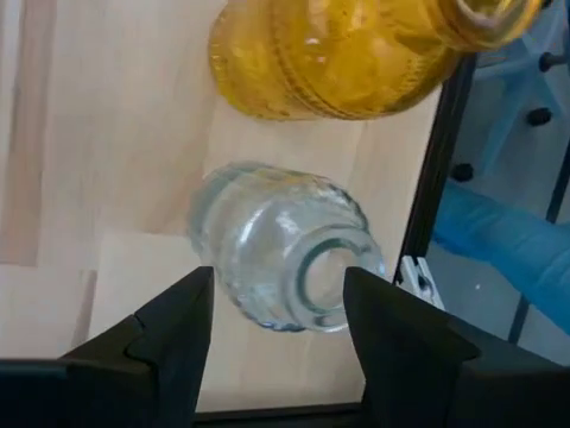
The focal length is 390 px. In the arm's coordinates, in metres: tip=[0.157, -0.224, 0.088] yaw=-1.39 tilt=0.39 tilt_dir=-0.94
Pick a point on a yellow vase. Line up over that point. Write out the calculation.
Yellow vase: at (316, 58)
Spot straight below the gripper: (264, 268)
Gap right in the picture ≈ 0.012 m
Gap up in the picture ≈ 0.063 m
Picture right, in the arm's axes = (cos(yaw), sin(yaw)) = (cos(-1.39), sin(-1.39)) = (0.180, -0.984)
Picture up, in the arm's axes = (-sin(yaw), cos(yaw)) = (0.984, 0.180)
Move = gap right × picture right + gap up × picture up = 0.012 × (0.180, -0.984) + 0.063 × (0.984, 0.180) = (0.064, 0.000) m
Goal = tip + move = (0.157, -0.224) + (0.064, 0.000) = (0.221, -0.224) m
Distance to move = √(0.064² + 0.000²) = 0.064 m
Already lined up (within 0.02 m)? 0.064 ≥ 0.02, so no
